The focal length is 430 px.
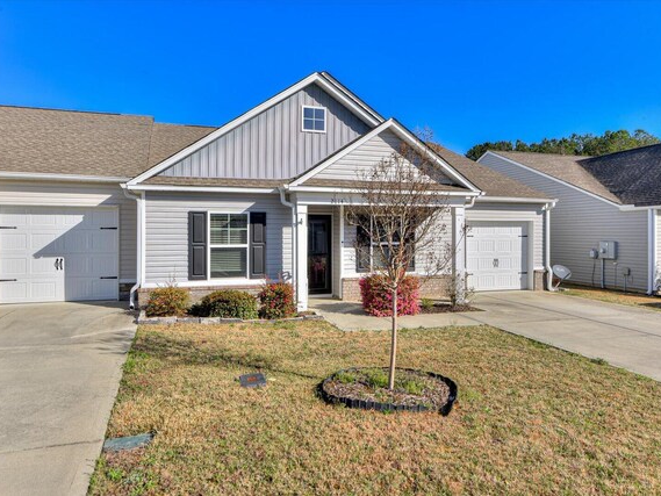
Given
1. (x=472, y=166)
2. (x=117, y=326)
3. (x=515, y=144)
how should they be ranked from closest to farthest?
1. (x=117, y=326)
2. (x=472, y=166)
3. (x=515, y=144)

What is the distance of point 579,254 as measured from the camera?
1639 centimetres

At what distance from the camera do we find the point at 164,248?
1012 cm

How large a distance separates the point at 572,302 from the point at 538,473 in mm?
9618

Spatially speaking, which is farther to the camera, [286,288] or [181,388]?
[286,288]

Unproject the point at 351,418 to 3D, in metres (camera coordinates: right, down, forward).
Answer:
(0.20, 1.65, 4.15)

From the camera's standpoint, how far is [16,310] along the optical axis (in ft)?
33.2

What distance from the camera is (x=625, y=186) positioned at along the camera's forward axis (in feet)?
52.4

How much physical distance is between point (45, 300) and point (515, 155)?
1919 cm

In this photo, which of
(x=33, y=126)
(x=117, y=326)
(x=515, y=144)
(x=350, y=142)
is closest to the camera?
(x=117, y=326)

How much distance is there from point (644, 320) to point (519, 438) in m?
7.52

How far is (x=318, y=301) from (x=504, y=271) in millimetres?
6583

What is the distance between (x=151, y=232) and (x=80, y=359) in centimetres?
419

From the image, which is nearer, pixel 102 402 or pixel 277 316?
pixel 102 402

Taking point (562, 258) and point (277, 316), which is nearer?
point (277, 316)

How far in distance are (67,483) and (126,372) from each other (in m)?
2.58

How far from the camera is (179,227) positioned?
33.4 feet

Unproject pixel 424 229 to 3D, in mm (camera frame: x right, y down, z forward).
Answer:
(1217, -240, 5520)

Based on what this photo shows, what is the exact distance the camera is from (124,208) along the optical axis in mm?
11521

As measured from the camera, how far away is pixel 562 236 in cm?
1699

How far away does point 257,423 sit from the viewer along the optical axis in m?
4.07

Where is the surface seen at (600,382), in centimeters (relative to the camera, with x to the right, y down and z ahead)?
(329, 164, 517)

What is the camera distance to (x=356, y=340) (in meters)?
7.27
